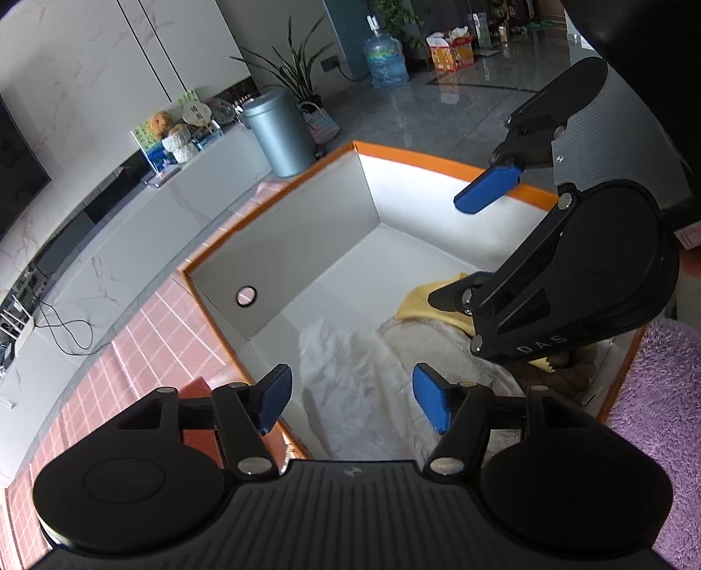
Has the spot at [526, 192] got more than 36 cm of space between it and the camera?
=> Nope.
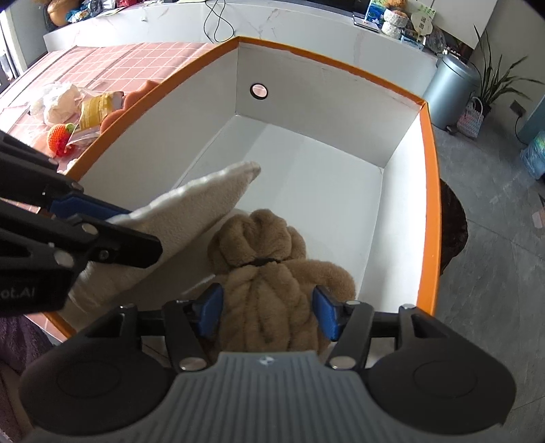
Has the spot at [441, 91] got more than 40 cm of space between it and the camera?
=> Yep.
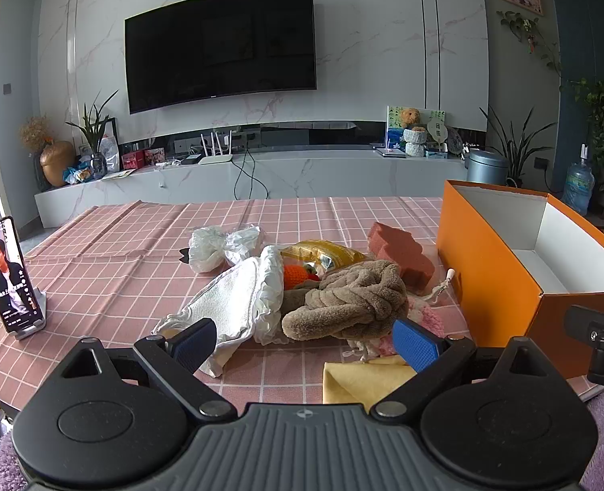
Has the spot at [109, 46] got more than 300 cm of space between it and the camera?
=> Nope.
